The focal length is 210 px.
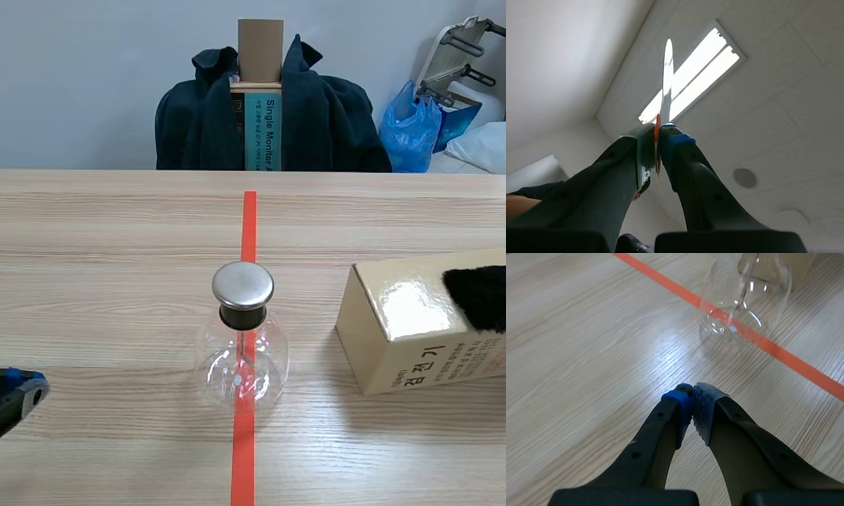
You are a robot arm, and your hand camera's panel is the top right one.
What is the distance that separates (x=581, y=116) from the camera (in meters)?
2.23

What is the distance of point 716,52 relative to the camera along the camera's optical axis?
124.3cm

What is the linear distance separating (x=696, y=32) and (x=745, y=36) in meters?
0.32

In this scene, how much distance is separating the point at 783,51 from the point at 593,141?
2173mm

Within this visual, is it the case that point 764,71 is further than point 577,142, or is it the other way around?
point 577,142

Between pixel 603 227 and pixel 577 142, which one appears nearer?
pixel 603 227

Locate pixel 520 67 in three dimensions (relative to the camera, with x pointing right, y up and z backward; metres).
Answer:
(-0.935, 0.346, -1.207)

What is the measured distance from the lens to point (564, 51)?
130.9 centimetres

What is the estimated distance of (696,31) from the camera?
1271 millimetres

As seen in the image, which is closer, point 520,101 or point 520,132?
point 520,101

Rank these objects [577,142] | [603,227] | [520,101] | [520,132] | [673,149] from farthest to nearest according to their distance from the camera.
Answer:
1. [577,142]
2. [520,132]
3. [520,101]
4. [673,149]
5. [603,227]

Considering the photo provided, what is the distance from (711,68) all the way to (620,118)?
1263 millimetres

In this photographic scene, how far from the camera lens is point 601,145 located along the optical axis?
249.2cm

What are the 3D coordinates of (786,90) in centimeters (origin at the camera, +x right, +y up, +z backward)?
(57.1, 18.9, -108.6)

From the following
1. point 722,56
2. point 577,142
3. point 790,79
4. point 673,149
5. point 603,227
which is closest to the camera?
point 603,227

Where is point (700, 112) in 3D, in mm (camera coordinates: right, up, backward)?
(159, 90, -1519)

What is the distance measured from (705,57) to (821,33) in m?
0.62

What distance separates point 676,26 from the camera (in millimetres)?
1347

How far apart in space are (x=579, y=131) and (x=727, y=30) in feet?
6.52

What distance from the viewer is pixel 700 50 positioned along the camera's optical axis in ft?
4.29

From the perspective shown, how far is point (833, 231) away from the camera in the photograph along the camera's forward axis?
49.56 inches

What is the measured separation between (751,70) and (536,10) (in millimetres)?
1145

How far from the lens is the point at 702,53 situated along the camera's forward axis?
130.5cm
